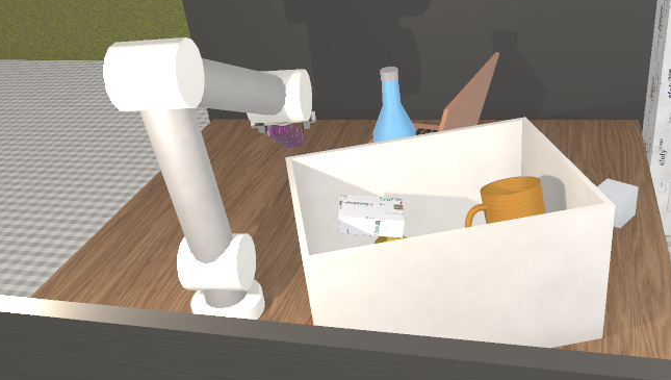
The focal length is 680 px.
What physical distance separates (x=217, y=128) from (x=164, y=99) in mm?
975

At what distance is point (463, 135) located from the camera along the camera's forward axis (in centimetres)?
110.8

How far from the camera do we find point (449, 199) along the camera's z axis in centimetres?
116.1

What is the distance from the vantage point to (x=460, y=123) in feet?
4.557

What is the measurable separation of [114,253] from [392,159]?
1.938 ft

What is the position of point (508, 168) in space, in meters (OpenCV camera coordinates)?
(0.292, -0.037, 1.148)

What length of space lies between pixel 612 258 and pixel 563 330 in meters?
0.239

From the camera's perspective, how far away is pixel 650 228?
1179mm

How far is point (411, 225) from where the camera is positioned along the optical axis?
117.5 centimetres

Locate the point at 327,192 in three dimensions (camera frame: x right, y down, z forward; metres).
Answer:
(-0.014, 0.003, 1.122)

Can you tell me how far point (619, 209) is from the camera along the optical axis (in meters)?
1.176

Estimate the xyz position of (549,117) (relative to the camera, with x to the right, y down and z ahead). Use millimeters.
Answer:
(508, -173, 1610)

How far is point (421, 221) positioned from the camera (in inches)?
46.23

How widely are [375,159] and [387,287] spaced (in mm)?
296

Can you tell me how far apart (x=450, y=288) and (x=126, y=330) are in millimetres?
474

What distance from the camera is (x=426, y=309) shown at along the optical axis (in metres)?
0.892

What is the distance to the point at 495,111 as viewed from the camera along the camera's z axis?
5.384 ft
